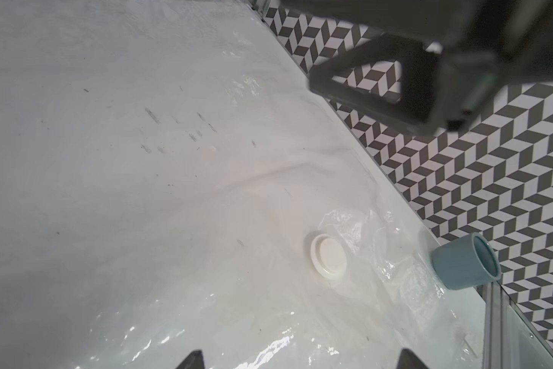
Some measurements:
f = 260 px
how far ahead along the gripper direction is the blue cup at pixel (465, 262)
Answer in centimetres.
24.9
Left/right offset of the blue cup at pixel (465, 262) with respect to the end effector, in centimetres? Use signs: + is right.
+29.0
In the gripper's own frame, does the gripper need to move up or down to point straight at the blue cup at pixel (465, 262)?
down
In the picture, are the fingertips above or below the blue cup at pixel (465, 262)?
below
